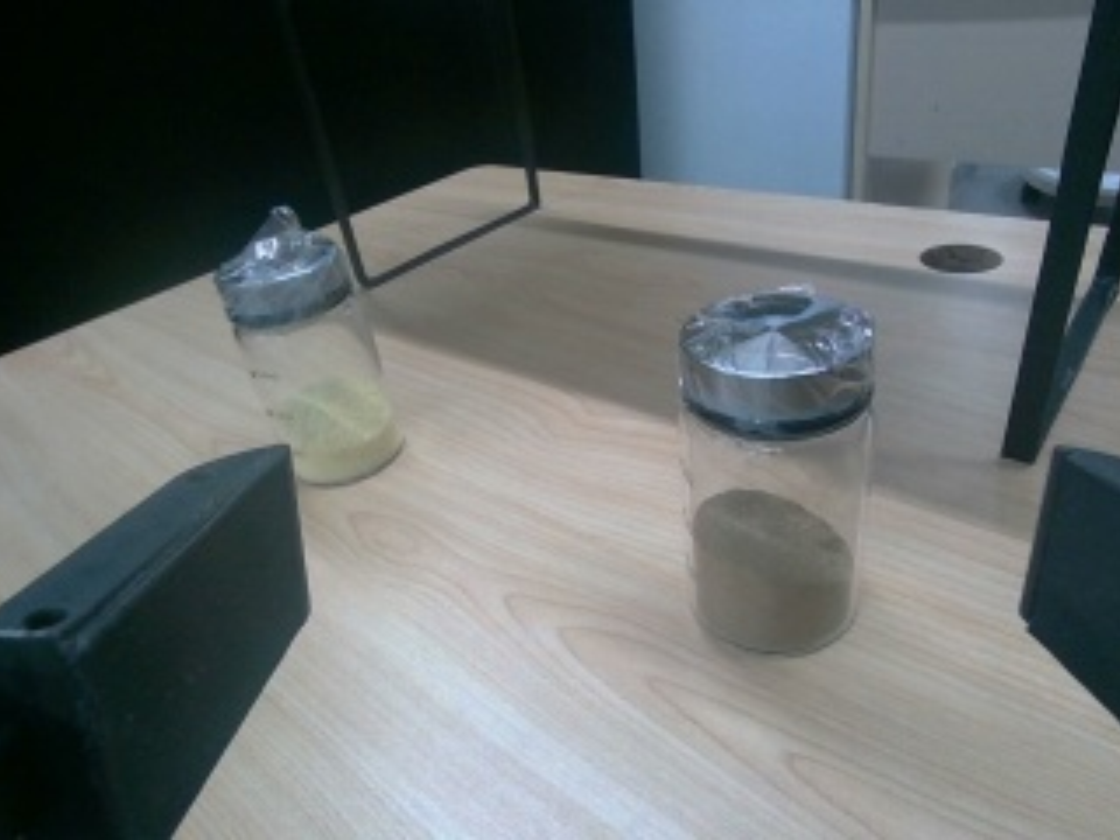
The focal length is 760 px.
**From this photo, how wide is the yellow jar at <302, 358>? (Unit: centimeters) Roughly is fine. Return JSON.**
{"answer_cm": 6}

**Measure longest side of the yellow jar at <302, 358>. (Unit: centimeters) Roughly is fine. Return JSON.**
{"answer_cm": 13}

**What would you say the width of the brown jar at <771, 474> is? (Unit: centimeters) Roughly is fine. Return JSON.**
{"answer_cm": 6}

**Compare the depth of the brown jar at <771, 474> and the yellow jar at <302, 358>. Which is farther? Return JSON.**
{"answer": "yellow jar"}

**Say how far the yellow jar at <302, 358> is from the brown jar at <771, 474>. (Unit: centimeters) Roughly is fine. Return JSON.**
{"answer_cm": 23}

